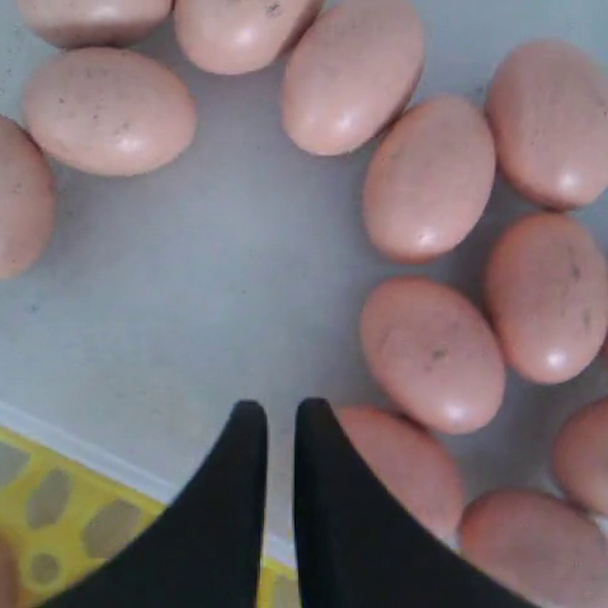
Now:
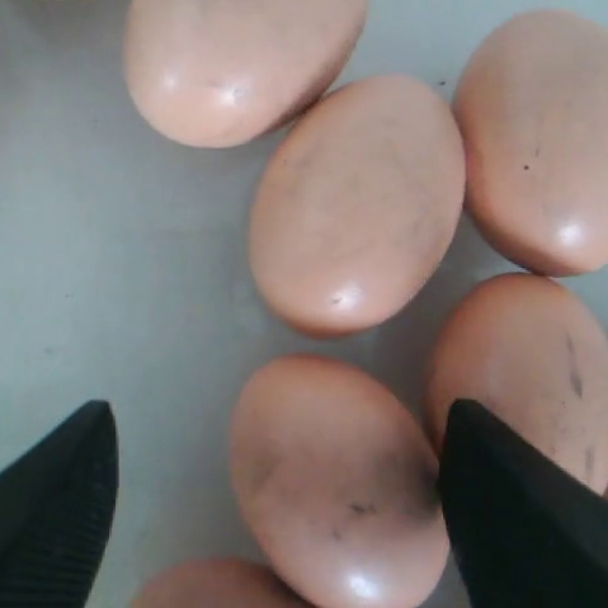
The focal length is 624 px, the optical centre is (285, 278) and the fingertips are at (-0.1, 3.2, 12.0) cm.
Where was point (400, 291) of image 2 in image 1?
[461, 226]
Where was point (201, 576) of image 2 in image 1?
[351, 412]
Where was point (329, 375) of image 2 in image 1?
[419, 285]
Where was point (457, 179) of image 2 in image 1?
[490, 155]
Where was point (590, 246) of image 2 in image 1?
[579, 189]
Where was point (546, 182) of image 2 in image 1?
[546, 151]
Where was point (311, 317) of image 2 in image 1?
[406, 251]
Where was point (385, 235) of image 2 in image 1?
[447, 193]
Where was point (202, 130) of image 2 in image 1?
[331, 145]
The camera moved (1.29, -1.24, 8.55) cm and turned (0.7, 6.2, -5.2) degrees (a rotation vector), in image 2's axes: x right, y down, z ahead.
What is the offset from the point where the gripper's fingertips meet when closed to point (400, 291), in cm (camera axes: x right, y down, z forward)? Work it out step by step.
In image 1: (461, 226)
Lens distortion: small
Without the rotation = (461, 226) rotated by (-0.7, -6.2, 5.2) degrees = (393, 248)
Disparity in y = 248 - 291 = -43 px
Pixels from centre = 248 - 278 = -30 px
Depth = (focal length * move down - pixels from centre * move ahead) / disparity = (624 * (-1.24) - (-30) * 8.55) / (-43) = (-773.76 - (-256.5)) / (-43) = -517.26 / (-43) = 12.0 cm
Right of the camera = (x - centre x) * depth / focal length = (400 - 285) * 12.0 / 624 = 2.2 cm
Down from the camera = (y - centre y) * depth / focal length = (291 - 278) * 12.0 / 624 = 0.2 cm
Offset = (right, down, depth) - fingertips = (2.2, 0.2, 12.0) - (-0.1, 3.2, 12.0) = (2.3, -3.0, 0.0) cm
If I closed now, would that point be between the fingertips? no
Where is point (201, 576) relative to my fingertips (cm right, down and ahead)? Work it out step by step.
In image 1: (351, 412)
Lens distortion: small
Without the rotation = (351, 412) rotated by (-0.7, -6.2, 5.2) degrees = (271, 422)
Disparity in y = 422 - 576 = -154 px
Pixels from centre = 422 - 278 = 144 px
Depth = (focal length * move down - pixels from centre * move ahead) / disparity = (624 * (-1.24) - 144 * 8.55) / (-154) = (-773.76 - 1231.2) / (-154) = -2004.96 / (-154) = 13.0 cm
Right of the camera = (x - centre x) * depth / focal length = (201 - 285) * 13.0 / 624 = -1.8 cm
Down from the camera = (y - centre y) * depth / focal length = (576 - 278) * 13.0 / 624 = 6.2 cm
Offset = (right, down, depth) - fingertips = (-1.8, 6.2, 13.0) - (-0.1, 3.2, 12.0) = (-1.7, 3.0, 1.0) cm
If I closed now, would that point be between the fingertips? no
